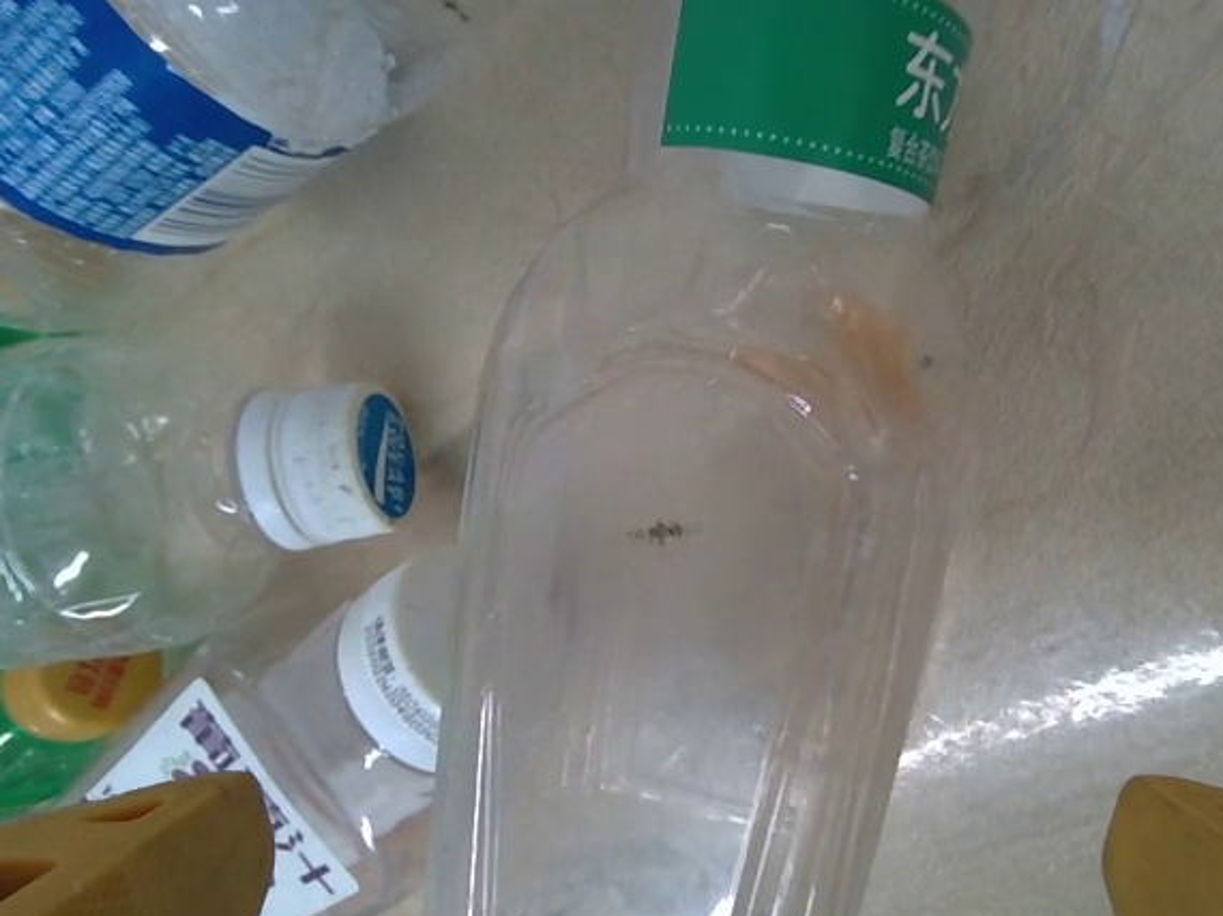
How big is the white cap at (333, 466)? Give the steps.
Actual span ≈ 3.2 cm
Opposite edges: (238, 476), (415, 458)
Apparent span = √((415 - 238)² + (476 - 458)²) = 178 px
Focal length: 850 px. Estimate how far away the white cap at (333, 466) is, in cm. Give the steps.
Depth = focal length × actual span / apparent span = 850 × 3.2 / 178 = 15.3 cm
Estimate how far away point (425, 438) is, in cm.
17.6
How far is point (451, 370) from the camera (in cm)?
16.8
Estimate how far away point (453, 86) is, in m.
0.148
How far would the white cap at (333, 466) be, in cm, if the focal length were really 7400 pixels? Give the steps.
Depth = focal length × actual span / apparent span = 7400 × 3.2 / 178 = 133.0 cm
